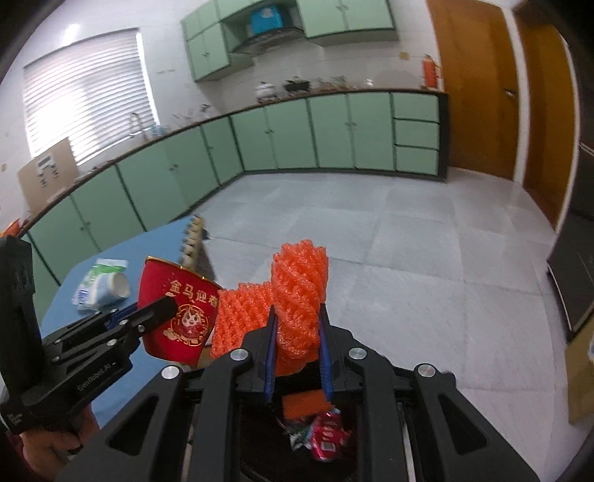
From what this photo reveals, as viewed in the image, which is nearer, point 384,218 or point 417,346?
point 417,346

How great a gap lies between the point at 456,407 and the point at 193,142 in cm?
230.1

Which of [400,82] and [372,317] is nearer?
[372,317]

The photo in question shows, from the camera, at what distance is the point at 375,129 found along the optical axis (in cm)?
159.2

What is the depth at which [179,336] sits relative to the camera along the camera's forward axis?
0.14 m

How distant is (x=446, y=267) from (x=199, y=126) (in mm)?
2271

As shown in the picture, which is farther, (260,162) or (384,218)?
(260,162)

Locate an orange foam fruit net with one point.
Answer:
(299,296)

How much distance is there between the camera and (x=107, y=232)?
1.26 meters

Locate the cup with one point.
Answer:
(178, 315)

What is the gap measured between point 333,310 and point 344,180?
4.312ft

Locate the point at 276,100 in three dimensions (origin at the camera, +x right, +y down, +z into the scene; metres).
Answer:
(-0.202, -1.432, 1.799)

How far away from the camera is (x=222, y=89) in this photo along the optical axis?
94.90 inches

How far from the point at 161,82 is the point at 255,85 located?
1.16 meters

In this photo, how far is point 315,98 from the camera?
1632 mm

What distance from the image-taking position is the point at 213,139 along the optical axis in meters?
2.00

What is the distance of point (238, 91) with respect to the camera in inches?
92.88

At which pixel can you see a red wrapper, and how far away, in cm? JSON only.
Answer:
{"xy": [327, 434], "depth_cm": 41.4}

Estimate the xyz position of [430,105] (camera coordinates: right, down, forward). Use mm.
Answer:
(1000, -1116, 1244)

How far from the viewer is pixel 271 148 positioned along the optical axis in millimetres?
2160
